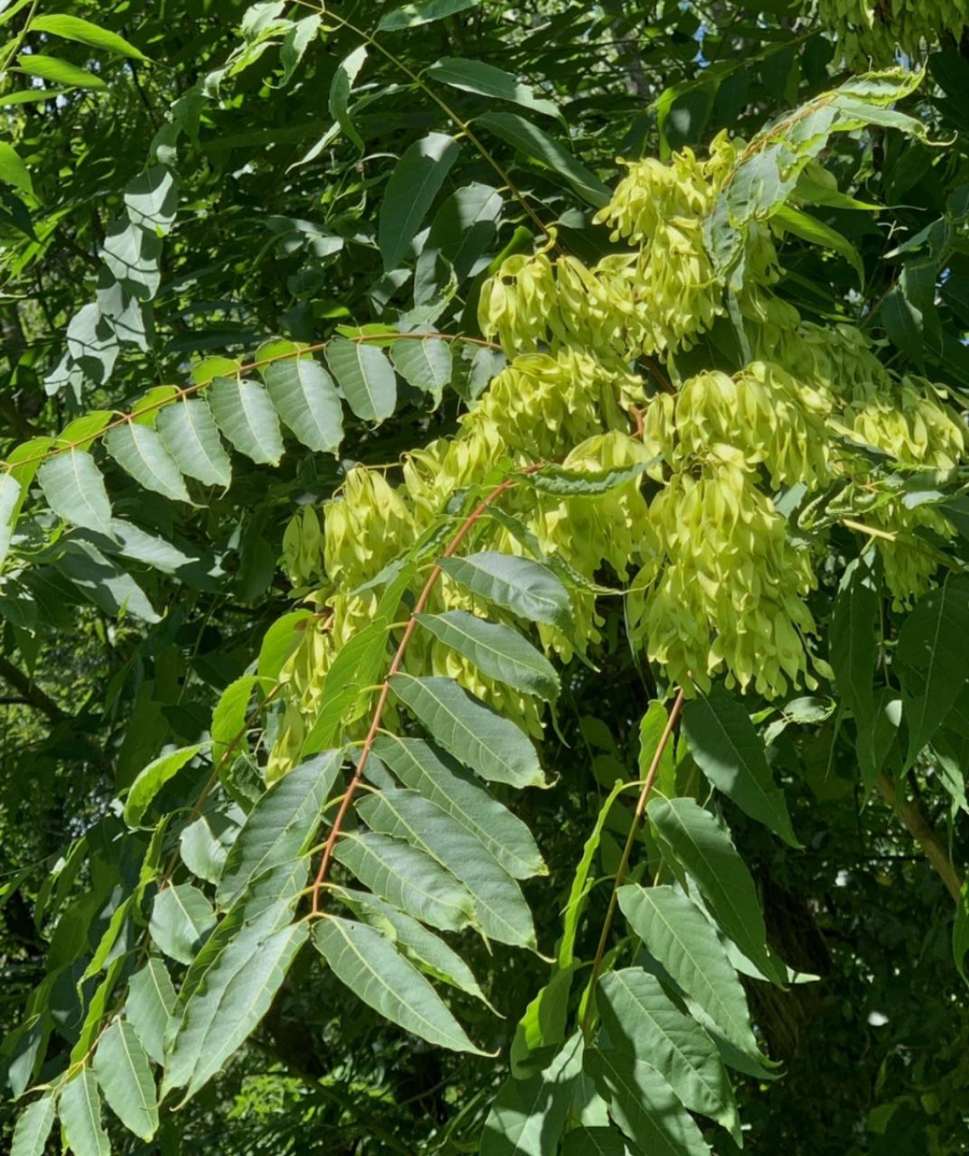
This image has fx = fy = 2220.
For the shaded leaf at (388, 983) versus the green leaflet at (857, 652), closer to the camera is the shaded leaf.
From the green leaflet at (857, 652) to point (707, 859) it is 0.167m.
A straight line from the shaded leaf at (388, 983) to point (237, 947) would be 0.074m long.
Going straight from point (919, 341) to point (762, 660) covers 0.356m.
The distance between the camera and point (919, 341) comes out to 1.385m.
From the look of it, point (237, 947) is 1.030m from the camera.
